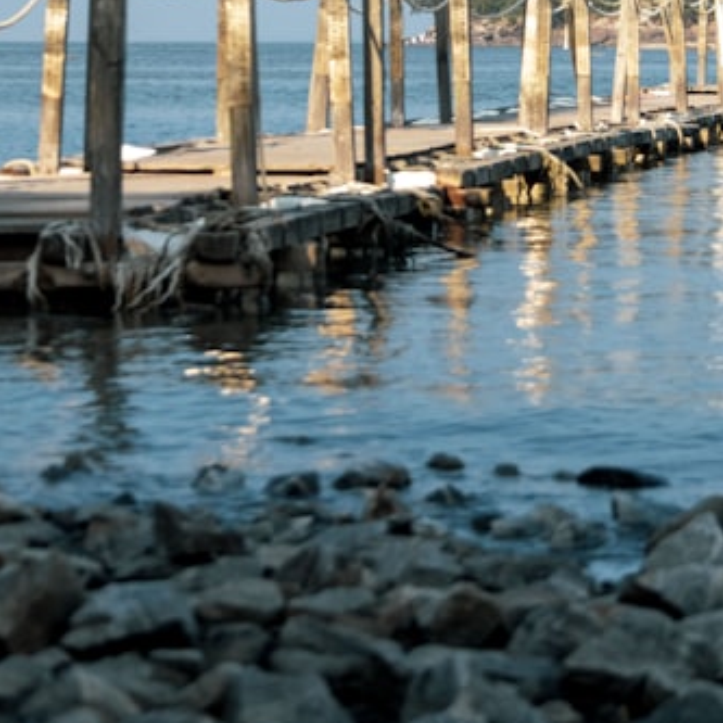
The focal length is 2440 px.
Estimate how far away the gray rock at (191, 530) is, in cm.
871.1
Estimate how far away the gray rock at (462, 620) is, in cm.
748.8
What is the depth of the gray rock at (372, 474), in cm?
1057.8
